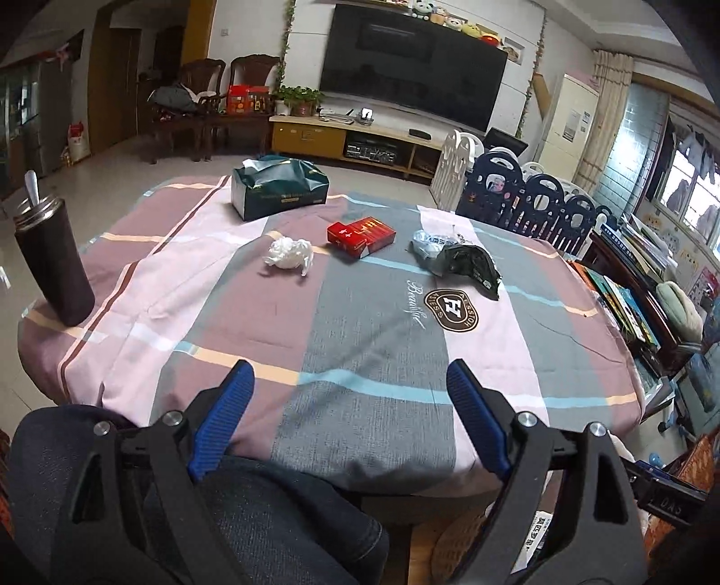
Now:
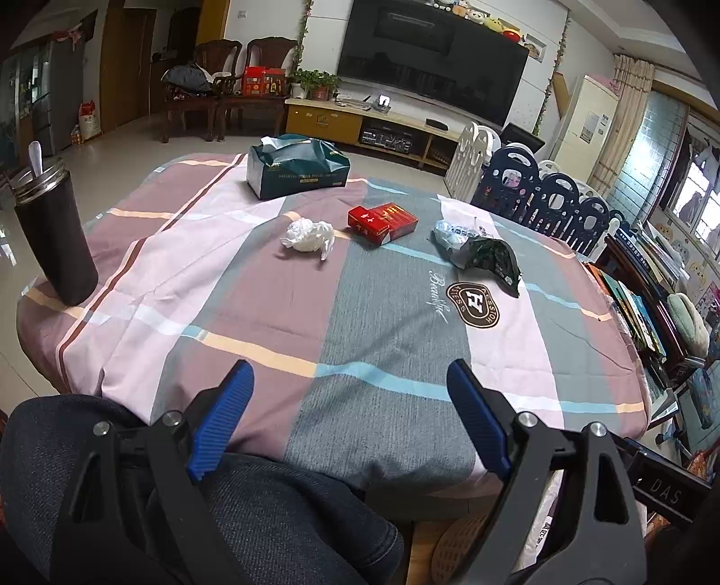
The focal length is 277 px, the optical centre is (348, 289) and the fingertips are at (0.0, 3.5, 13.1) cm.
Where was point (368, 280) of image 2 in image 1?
[347, 292]
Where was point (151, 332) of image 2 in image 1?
[146, 348]
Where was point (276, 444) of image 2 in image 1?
[262, 446]
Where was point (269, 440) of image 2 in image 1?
[256, 443]
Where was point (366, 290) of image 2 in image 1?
[345, 301]
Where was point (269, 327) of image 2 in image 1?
[255, 340]
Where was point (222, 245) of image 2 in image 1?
[208, 265]
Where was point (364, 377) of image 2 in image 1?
[344, 383]
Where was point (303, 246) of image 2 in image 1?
[284, 263]
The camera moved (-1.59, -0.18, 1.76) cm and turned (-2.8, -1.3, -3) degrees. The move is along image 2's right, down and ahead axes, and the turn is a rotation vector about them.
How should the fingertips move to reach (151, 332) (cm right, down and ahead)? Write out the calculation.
Same point in image 1: (146, 348)
Lens distortion: too large to triangulate
Estimated depth ≈ 19.8 cm
Right of the camera ≈ -17.5 cm
Down from the camera ≈ 3.8 cm
From the fingertips = (right, down, depth) − fingertips = (-17.5, 3.8, 19.8) − (0.0, 3.5, 13.1) = (-17.5, 0.3, 6.7) cm
Would closing now pinch that exact spot? no
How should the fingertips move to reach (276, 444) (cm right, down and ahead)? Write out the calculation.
Same point in image 1: (262, 446)
Lens distortion: too large to triangulate
Estimated depth ≈ 16.8 cm
Right of the camera ≈ -5.1 cm
Down from the camera ≈ 10.9 cm
From the fingertips = (right, down, depth) − fingertips = (-5.1, 10.9, 16.8) − (0.0, 3.5, 13.1) = (-5.1, 7.4, 3.7) cm
Would closing now pinch that exact spot? no
